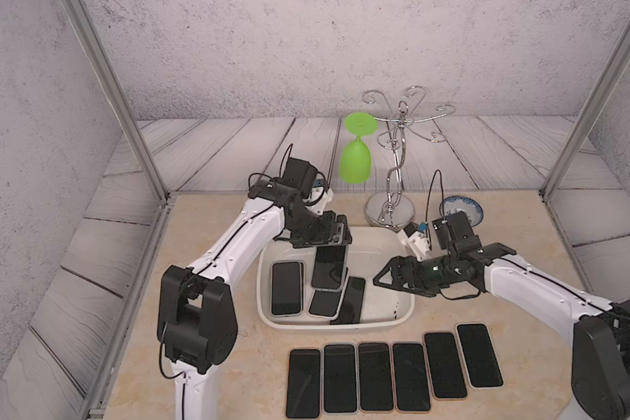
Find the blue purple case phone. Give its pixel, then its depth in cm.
(481, 358), 90.1 cm
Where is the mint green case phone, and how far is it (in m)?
(288, 285), 0.983 m
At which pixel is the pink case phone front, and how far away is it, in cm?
(408, 390), 84.9 cm
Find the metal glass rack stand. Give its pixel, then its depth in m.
(393, 210), 1.174 m
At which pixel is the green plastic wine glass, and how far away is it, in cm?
(354, 166), 99.4 cm
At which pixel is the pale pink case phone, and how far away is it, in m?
(447, 381), 0.868 m
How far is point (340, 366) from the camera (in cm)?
88.6
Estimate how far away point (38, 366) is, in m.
0.750
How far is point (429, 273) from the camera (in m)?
0.778
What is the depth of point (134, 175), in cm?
113.3
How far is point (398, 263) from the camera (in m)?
0.788
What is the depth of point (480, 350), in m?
0.913
